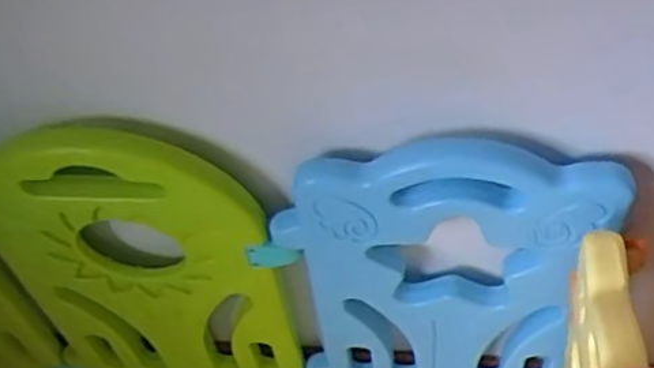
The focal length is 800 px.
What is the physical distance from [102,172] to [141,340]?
0.418 m

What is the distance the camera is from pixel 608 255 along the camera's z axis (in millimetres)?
716

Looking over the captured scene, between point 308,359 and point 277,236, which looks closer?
point 277,236

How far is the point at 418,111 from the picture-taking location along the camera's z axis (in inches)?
29.37

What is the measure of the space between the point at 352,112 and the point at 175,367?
2.062ft

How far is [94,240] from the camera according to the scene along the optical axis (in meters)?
0.992

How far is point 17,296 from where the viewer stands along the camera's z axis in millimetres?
1052

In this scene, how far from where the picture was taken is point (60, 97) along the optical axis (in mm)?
790

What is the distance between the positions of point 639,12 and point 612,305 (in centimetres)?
23.8

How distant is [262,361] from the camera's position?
114.9cm

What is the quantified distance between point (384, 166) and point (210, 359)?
1.754ft

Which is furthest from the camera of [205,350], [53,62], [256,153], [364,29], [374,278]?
[205,350]

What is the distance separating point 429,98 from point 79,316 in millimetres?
611

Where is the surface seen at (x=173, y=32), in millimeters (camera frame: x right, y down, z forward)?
(-127, -126, 672)

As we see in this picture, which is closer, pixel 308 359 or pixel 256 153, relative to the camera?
pixel 256 153

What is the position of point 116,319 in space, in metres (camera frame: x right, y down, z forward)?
(-0.286, 0.184, 1.088)

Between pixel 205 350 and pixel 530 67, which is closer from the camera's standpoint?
pixel 530 67

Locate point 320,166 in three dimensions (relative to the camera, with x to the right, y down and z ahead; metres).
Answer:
(-0.006, -0.017, 0.801)

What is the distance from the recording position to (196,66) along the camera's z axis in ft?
2.343

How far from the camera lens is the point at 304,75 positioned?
709mm

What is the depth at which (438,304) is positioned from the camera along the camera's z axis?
3.182ft

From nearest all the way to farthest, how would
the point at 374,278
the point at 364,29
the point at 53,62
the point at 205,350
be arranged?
the point at 364,29
the point at 53,62
the point at 374,278
the point at 205,350

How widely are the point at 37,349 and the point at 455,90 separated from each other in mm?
778
